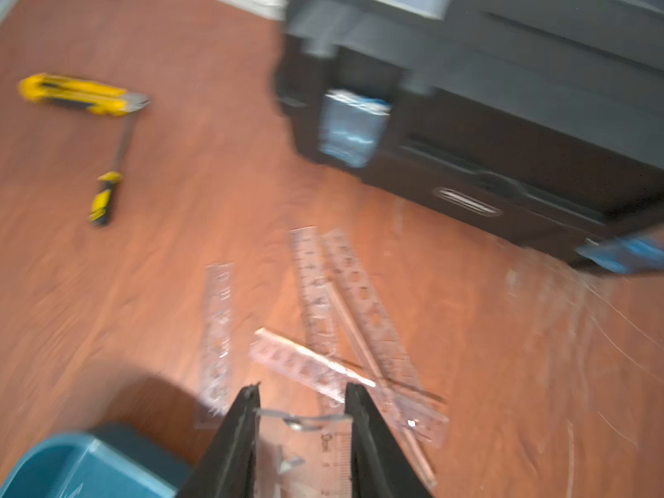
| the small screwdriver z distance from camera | 30.9 cm. |
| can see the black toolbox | Yep. |
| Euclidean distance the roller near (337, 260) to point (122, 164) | Not in this picture. |
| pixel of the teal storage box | (70, 466) |
